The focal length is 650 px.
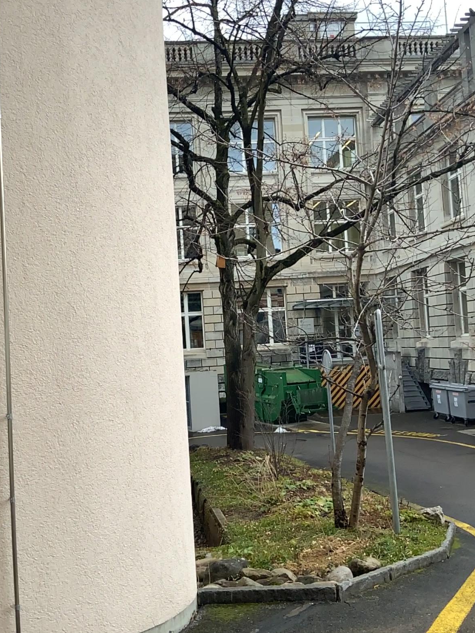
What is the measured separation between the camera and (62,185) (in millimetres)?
3447

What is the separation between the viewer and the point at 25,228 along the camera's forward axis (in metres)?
3.30

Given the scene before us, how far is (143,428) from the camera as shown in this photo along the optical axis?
378 cm

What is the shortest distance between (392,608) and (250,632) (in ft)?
3.27

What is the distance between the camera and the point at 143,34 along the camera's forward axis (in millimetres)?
4049

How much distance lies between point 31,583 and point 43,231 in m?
1.78

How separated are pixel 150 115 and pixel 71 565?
265 cm

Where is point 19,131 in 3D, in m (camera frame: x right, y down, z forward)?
(-1.14, -0.97, 3.32)

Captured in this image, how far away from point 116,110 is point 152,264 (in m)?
0.94

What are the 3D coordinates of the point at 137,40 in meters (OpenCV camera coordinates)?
(-0.63, -1.74, 4.01)

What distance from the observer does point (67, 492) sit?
3.35 m

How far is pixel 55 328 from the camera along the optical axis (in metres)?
3.37

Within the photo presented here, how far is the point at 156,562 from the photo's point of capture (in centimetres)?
379

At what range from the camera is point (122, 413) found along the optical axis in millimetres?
3607

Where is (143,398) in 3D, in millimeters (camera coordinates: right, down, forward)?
(-551, 482, 3796)

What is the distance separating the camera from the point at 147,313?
3857 mm
